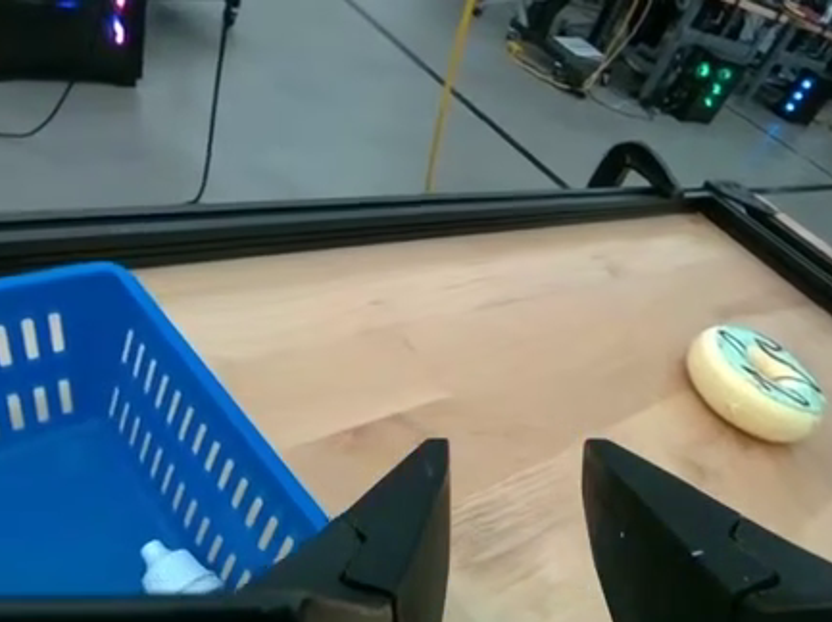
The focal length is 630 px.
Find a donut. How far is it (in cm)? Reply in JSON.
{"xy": [756, 386], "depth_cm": 33.9}
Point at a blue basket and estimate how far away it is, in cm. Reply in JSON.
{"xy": [48, 440], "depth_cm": 19.9}
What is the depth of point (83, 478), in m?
0.194
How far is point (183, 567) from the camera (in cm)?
17.2
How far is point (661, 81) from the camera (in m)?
4.332
